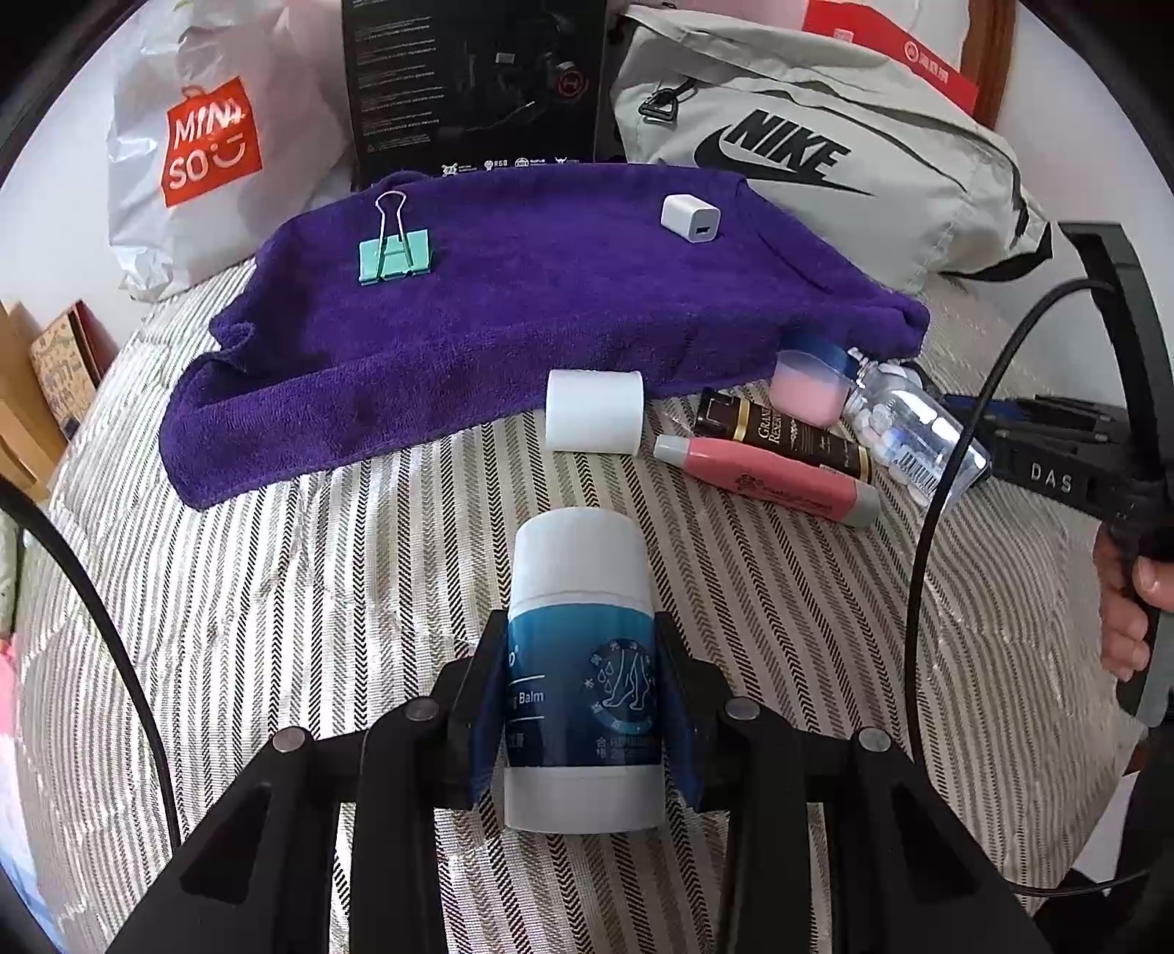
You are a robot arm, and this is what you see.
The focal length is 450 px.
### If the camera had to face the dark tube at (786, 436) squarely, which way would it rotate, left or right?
right

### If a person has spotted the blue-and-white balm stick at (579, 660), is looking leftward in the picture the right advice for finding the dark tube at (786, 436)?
no

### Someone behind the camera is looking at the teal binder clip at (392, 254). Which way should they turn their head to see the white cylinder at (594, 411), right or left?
right

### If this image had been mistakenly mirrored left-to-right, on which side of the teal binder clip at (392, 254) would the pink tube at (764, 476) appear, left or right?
left

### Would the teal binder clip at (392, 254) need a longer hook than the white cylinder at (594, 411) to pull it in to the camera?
yes

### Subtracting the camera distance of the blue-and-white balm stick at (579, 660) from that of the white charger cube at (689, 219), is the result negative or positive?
positive

